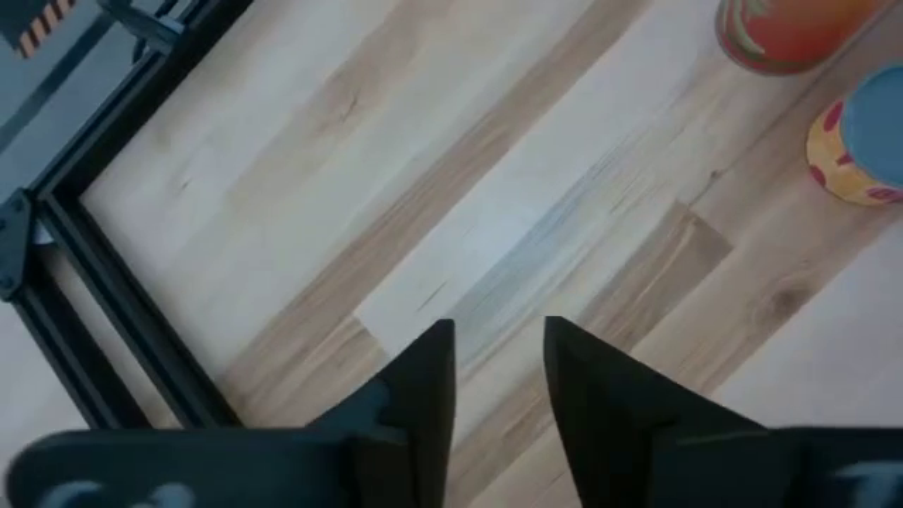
### Mirror this picture across its vertical midline: is the yellowish can at pixel column 854, row 146 now right or left of centre?
Left.

### A person stands in front of the camera, facing it. Which of their hands, left or right, is farther from the yellowish can at pixel column 854, row 146?
Right.

### When handing tools across in bottom-to-top image order, which of the yellowish can at pixel column 854, row 146 or the reddish-label can at pixel column 782, row 35 passes over last?
The reddish-label can.

